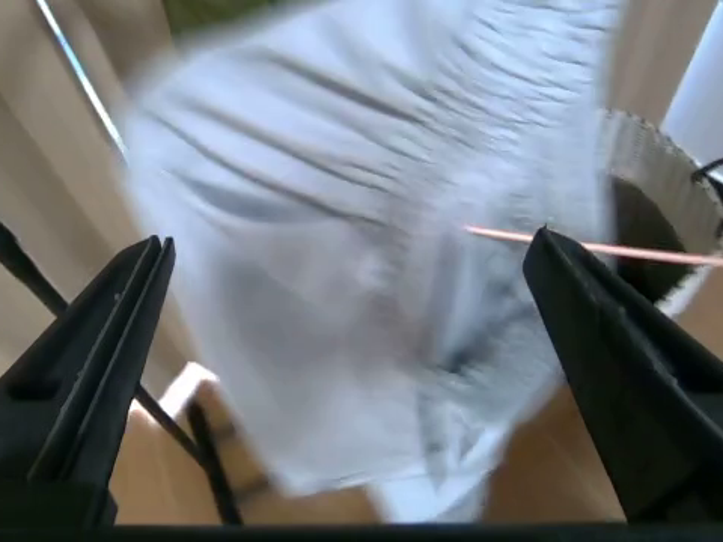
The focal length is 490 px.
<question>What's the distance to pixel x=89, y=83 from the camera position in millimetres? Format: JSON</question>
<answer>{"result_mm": 630}</answer>
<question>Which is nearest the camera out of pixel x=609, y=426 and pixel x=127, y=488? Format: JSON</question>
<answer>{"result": "pixel x=609, y=426"}</answer>
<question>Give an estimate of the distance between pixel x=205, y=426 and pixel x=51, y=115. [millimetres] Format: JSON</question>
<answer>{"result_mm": 814}</answer>
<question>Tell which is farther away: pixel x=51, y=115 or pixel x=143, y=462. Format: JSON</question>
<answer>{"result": "pixel x=143, y=462"}</answer>
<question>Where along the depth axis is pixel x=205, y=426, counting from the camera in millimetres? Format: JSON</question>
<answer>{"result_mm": 1194}</answer>
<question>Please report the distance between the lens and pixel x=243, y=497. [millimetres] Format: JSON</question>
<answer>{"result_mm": 1086}</answer>
